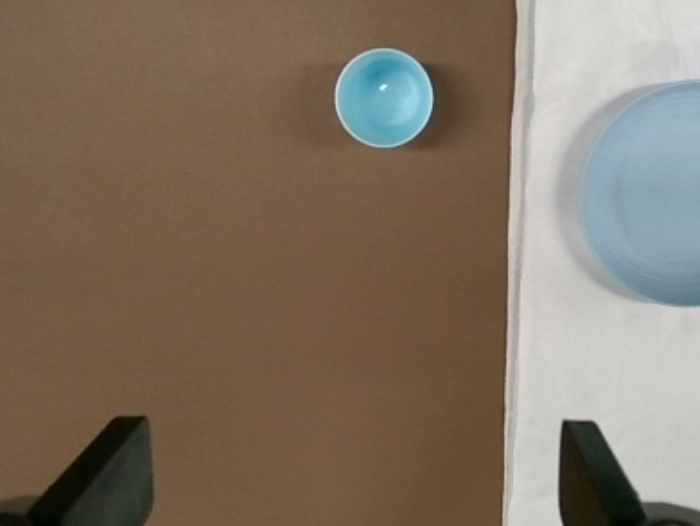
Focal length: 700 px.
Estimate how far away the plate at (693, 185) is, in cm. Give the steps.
Real size ≈ 19.6 cm
Opposite edges: (694, 81), (694, 304)
Size in the image = 304 - 81 = 223 px
Depth = focal length · real size / size in the image = 700 · 19.6 / 223 = 61.5 cm
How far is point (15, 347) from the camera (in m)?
0.68
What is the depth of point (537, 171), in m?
0.62
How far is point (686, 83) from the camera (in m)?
0.60
